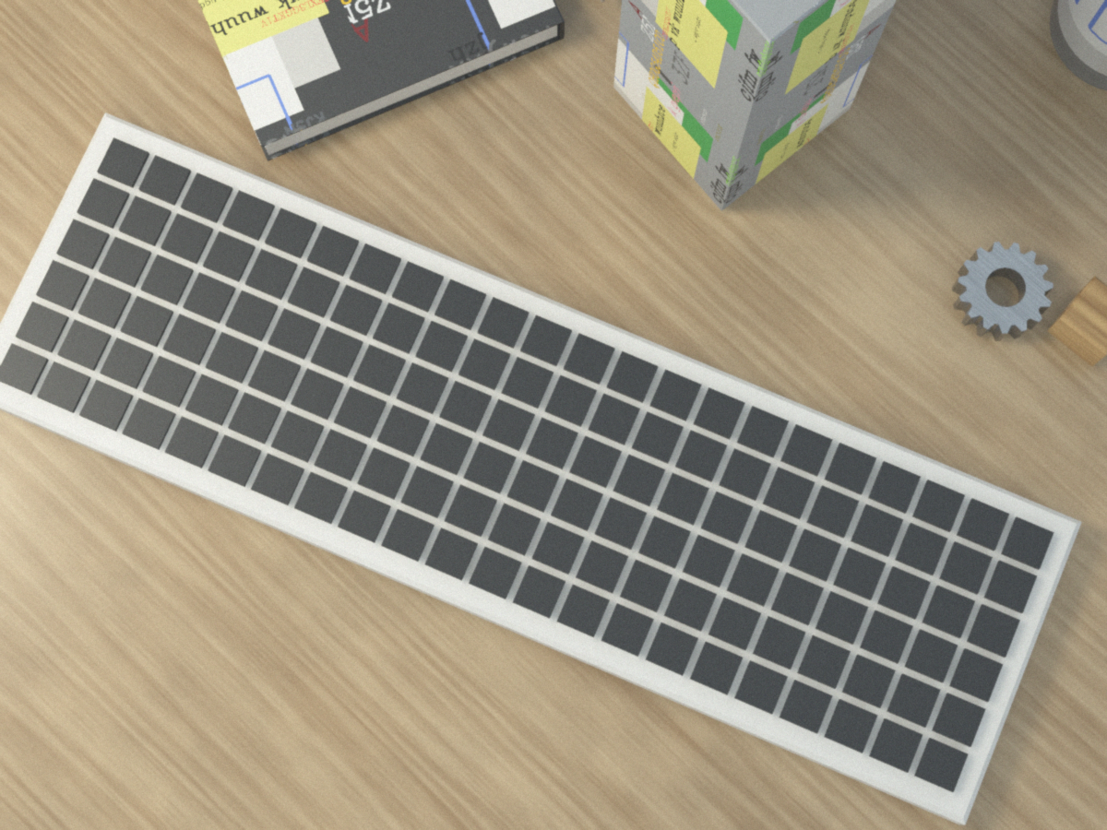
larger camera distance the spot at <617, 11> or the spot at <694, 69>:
spot at <617, 11>
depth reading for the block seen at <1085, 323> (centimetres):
83.9
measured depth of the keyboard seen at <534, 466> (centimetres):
83.3
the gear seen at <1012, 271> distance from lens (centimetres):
85.6
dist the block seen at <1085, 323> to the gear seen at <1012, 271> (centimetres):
3.8
